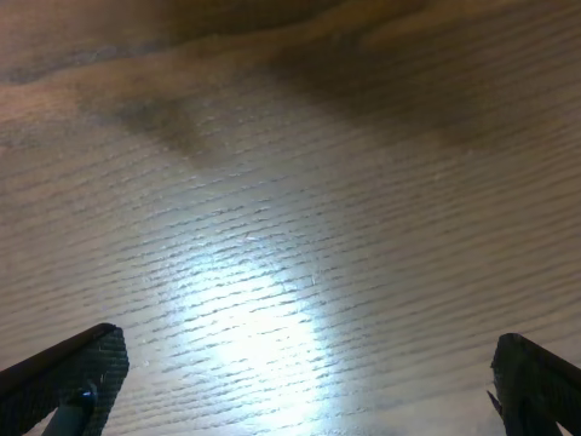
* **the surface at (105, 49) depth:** 13.9 cm
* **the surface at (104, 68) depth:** 14.1 cm
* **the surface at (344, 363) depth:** 17.9 cm
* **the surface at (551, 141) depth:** 15.0 cm
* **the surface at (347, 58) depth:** 14.1 cm
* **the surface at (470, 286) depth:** 16.8 cm
